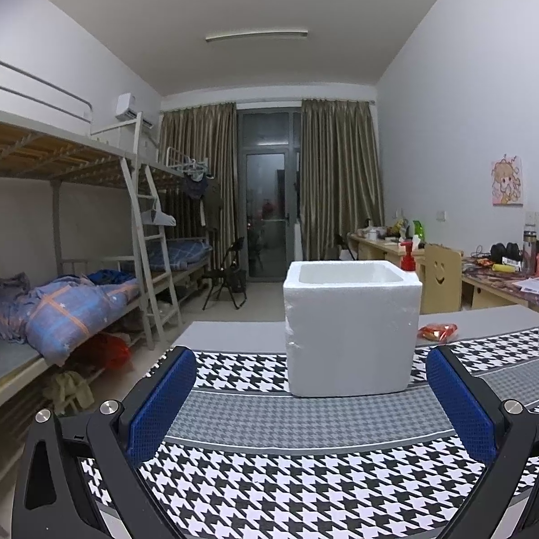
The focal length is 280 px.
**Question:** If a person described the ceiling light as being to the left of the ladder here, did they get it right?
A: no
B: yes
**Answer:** A

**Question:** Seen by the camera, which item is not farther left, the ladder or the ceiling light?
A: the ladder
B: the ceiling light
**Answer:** B

